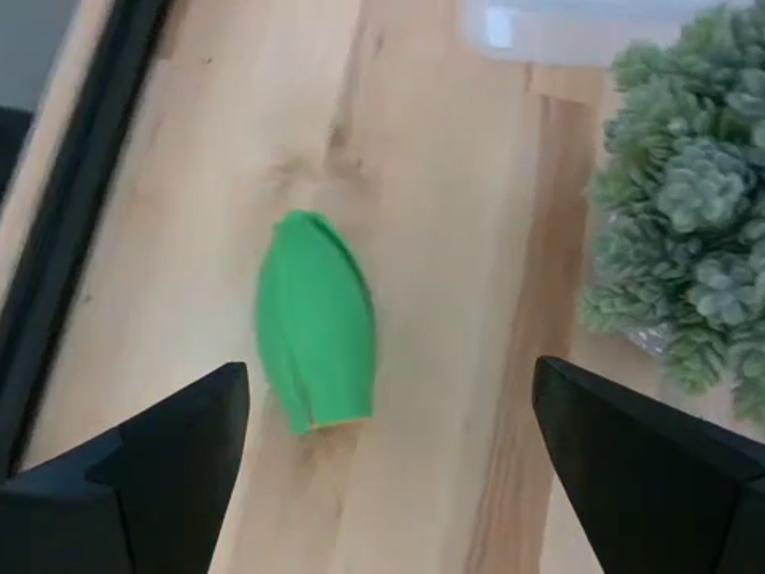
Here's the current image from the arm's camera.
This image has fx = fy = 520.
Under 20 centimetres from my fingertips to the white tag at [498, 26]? No.
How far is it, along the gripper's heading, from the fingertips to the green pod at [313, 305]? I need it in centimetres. 9.0 centimetres.
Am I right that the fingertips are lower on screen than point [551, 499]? No.
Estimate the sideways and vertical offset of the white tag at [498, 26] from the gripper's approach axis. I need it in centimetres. 7.2 centimetres right, 9.5 centimetres up.
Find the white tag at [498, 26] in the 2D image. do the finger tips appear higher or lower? Lower.
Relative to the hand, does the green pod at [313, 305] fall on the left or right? Left.
